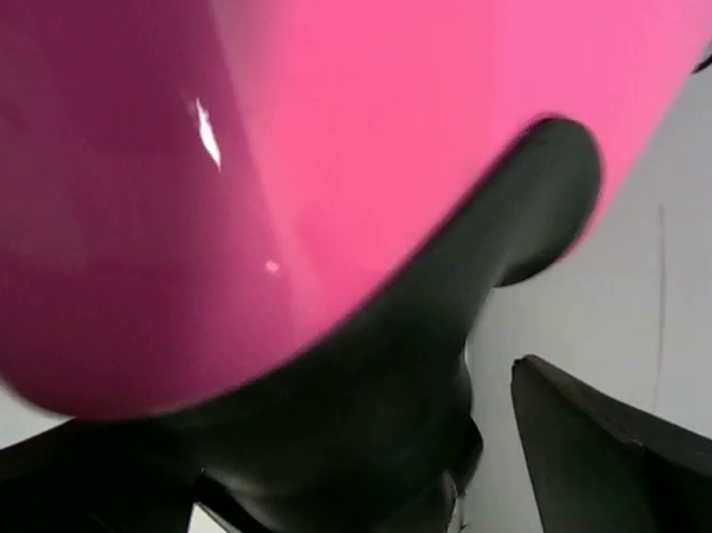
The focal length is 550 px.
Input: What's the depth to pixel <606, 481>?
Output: ~8.9 cm
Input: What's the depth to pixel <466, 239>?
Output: ~6.8 cm
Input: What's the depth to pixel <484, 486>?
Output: ~55.6 cm
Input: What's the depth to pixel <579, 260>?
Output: ~45.5 cm
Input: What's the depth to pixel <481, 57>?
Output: ~6.2 cm
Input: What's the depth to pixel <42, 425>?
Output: ~23.4 cm
